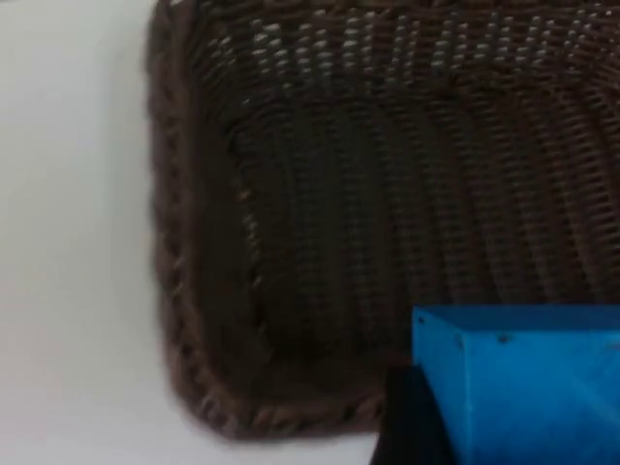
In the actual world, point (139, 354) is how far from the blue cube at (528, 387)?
Straight line: 21.2 cm.
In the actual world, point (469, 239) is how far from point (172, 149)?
Straight line: 14.6 cm.
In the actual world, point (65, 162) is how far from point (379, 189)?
Straight line: 15.2 cm.
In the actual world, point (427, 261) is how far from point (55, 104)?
Straight line: 19.8 cm.
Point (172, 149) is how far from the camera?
The depth is 22.5 cm.
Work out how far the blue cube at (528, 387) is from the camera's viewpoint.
It's about 8.4 cm away.
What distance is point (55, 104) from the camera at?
29.7 cm or so.
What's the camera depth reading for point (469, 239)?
Roughly 28.6 cm from the viewpoint.
